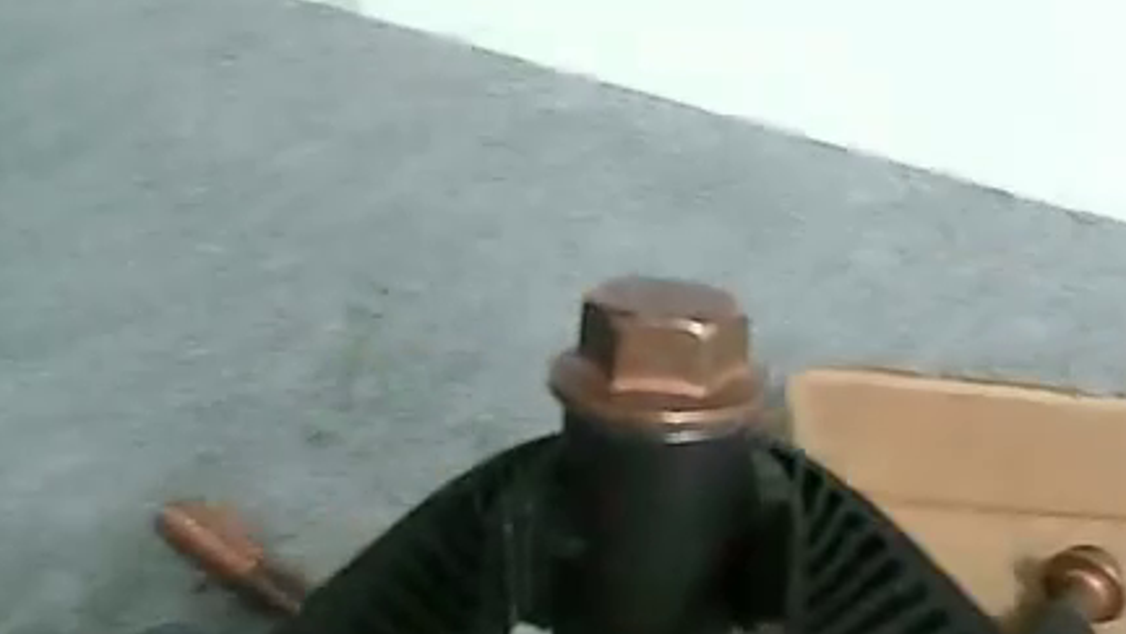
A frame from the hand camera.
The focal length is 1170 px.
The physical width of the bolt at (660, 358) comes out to 1.7 centimeters.
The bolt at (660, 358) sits 11.2 centimeters from the camera.
